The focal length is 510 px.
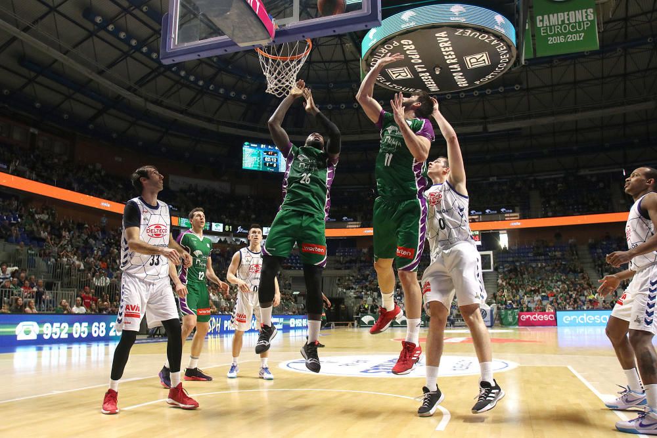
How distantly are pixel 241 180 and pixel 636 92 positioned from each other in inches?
1016

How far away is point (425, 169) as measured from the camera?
19.3 ft

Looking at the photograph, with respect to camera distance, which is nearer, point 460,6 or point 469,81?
point 460,6

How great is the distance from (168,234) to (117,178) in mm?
26803

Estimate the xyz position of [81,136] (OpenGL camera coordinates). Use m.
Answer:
(-13.89, 4.66, -28.69)

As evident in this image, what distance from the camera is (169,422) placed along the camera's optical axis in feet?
14.5

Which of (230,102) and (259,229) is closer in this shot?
(259,229)

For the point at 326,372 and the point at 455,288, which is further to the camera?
the point at 326,372

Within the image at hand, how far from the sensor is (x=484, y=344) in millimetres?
4637

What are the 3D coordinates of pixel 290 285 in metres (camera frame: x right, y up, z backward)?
(-2.55, -4.44, -33.75)

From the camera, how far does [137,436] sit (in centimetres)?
389

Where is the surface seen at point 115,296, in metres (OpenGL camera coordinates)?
(-8.37, -3.04, -20.02)

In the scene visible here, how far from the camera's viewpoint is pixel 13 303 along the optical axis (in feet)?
49.9

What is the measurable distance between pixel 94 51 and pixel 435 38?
17.5m

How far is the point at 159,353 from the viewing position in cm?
1197

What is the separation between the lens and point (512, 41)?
34.3 ft

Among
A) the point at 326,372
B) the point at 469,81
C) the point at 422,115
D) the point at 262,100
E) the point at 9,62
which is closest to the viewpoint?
the point at 422,115

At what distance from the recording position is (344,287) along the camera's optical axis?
34.4 meters

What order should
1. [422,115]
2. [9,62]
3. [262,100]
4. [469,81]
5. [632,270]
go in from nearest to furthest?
[632,270] → [422,115] → [469,81] → [9,62] → [262,100]

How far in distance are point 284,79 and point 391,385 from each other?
637cm

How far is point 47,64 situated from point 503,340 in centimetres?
2206

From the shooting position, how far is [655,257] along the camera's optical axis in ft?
14.5

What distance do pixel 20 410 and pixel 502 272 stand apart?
3186 cm
